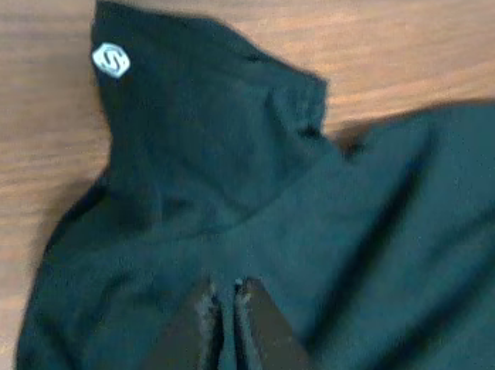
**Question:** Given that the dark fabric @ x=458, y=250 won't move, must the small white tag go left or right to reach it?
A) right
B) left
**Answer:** A

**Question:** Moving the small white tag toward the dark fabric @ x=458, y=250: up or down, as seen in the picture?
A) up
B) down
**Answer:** B

